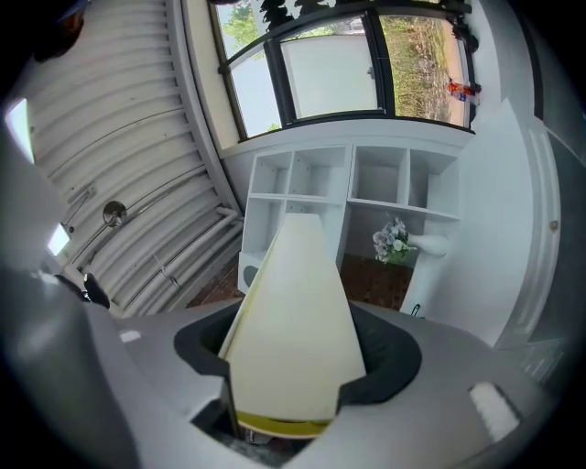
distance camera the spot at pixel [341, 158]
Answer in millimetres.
Somewhere near 675 millimetres.
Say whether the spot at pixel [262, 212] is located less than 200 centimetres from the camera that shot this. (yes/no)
Yes.
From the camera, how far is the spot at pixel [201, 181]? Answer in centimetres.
The camera is 140.9 centimetres from the spot at pixel [201, 181].
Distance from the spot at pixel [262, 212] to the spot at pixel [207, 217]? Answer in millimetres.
That's roughly 1046 millimetres.
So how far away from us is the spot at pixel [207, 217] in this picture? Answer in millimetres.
Close to 1566 millimetres.
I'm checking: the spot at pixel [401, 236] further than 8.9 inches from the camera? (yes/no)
Yes.
